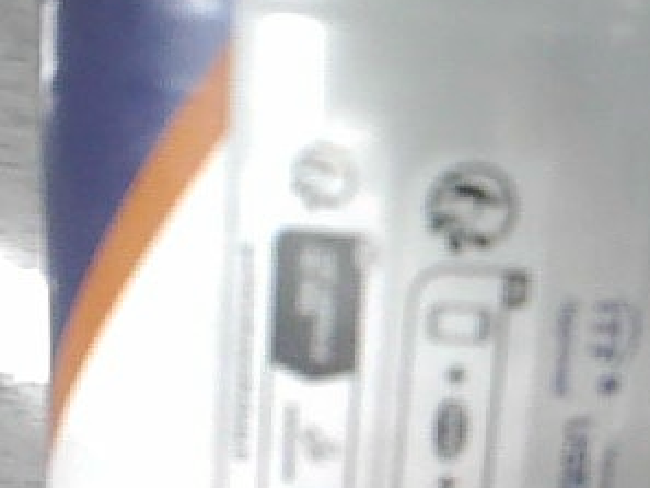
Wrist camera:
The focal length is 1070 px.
In three-dimensional space, how far apart are the surface at x=200, y=14 and the surface at x=184, y=233? [metres]
About 0.013 meters
Let me know the depth of the surface at x=125, y=357. [metres]
About 0.072 meters
What is the distance between the surface at x=434, y=33 and the surface at x=637, y=189, measured point to point? [metres]
About 0.016 meters
Between the surface at x=77, y=33 and the surface at x=125, y=357, how far is it? [metres]
About 0.021 meters
